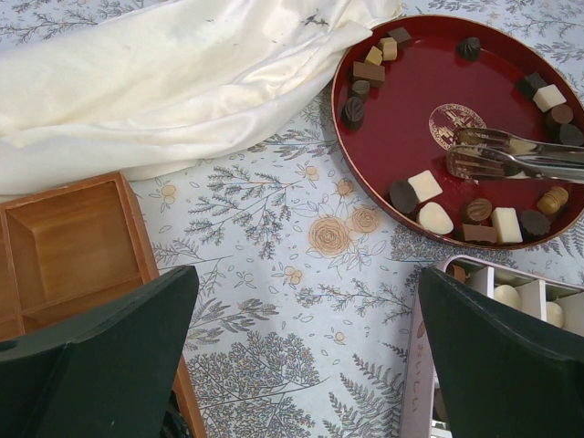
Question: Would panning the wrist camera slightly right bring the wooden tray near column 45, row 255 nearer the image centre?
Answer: no

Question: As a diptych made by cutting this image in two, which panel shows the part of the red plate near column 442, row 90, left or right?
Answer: right

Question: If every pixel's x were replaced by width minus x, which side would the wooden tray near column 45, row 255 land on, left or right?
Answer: right

